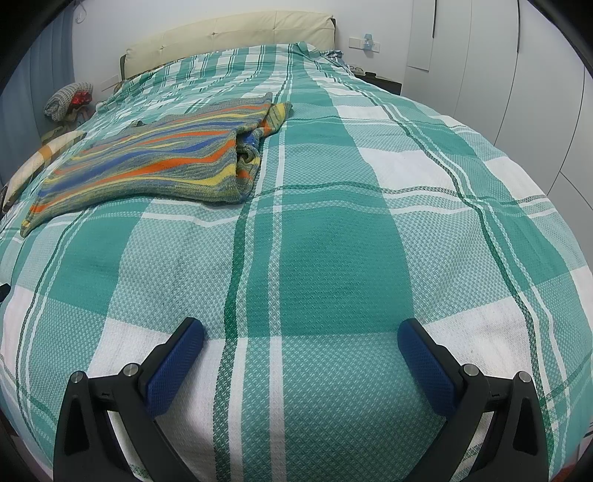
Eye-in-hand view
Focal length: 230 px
(1) So how far away from us is the point at <206, 188> in this picture? Spell it out.
Solution: Fourteen centimetres
(2) Which of the point at <190, 154> or the point at <481, 238> is the shorter distance from the camera?
Solution: The point at <481, 238>
(3) For the point at <222, 160> and the point at <175, 295>, how much farther from the camera is the first? Spell it out.
Solution: Six centimetres
(4) Report the depth value at the point at <147, 204>. Spell it out.
Solution: Thirteen centimetres
